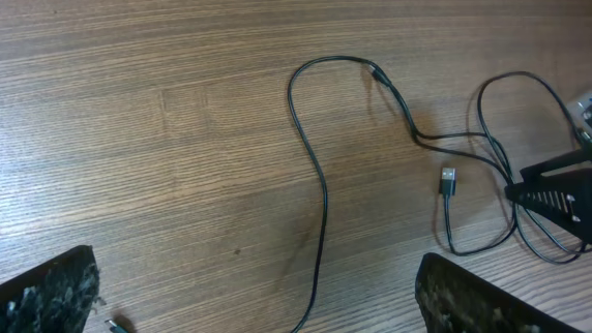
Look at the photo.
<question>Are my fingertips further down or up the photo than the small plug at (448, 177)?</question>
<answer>down</answer>
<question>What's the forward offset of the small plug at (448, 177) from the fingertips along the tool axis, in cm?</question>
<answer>roughly 23.8 cm</answer>
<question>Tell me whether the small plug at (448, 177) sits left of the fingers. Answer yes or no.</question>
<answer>no</answer>
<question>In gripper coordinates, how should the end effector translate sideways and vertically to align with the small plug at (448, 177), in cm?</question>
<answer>20.1 cm to the right, then 11.4 cm down</answer>
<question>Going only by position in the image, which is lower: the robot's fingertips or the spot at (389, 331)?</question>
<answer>the spot at (389, 331)</answer>
